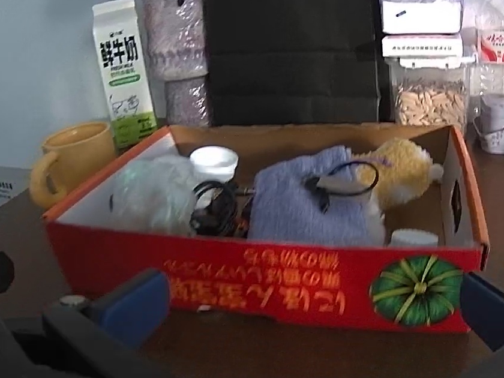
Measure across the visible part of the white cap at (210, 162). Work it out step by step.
True size: about 4.1 cm
Endpoints: (190, 161), (237, 165)
Size in the image = sqrt((237 - 190)^2 + (165 - 161)^2) = 47 px
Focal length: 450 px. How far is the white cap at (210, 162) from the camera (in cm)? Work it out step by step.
Depth = focal length * true size / size in the image = 450 * 4.1 / 47 = 39.3 cm
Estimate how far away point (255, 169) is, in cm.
50.6
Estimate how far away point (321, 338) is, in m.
0.281
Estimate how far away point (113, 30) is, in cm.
61.0
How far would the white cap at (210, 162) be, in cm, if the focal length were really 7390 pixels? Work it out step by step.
Depth = focal length * true size / size in the image = 7390 * 4.1 / 47 = 644.7 cm
